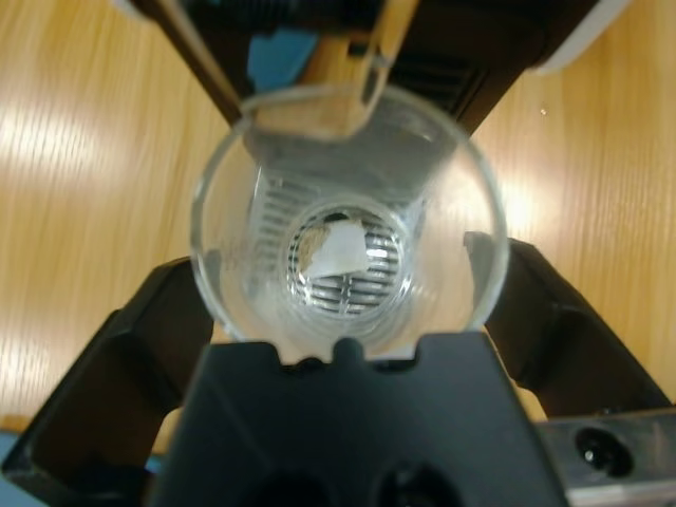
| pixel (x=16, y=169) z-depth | 18 cm. |
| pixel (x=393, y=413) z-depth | 5 cm. |
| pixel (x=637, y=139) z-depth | 19 cm. |
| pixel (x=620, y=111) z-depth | 19 cm. |
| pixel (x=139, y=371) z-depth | 7 cm. |
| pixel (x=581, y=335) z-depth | 7 cm. |
